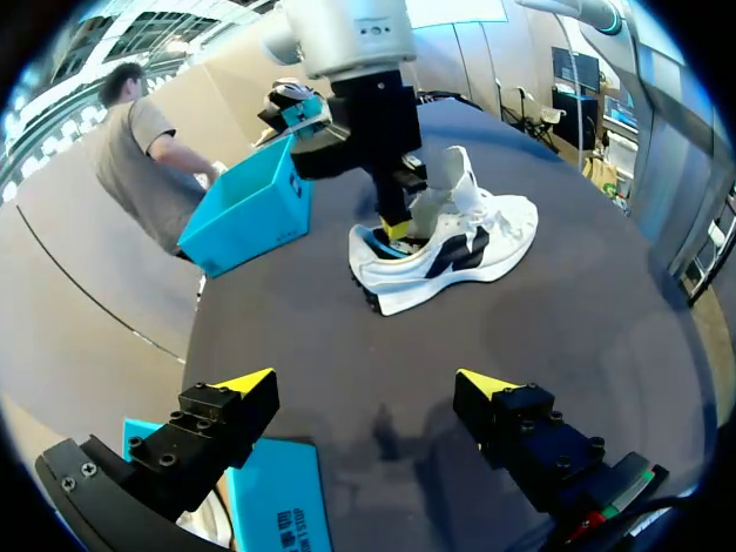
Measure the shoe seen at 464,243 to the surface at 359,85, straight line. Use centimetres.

Around 20.8 centimeters.

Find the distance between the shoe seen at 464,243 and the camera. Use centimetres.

Roughly 28.0 centimeters.

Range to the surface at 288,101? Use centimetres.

It's 146.4 centimeters away.

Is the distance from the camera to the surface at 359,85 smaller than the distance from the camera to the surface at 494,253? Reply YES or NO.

YES

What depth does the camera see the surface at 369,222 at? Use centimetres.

About 47.3 centimeters.

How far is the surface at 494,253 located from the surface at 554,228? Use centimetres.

It's about 15.9 centimeters.

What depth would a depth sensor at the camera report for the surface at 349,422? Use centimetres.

26.4 centimeters from the camera.

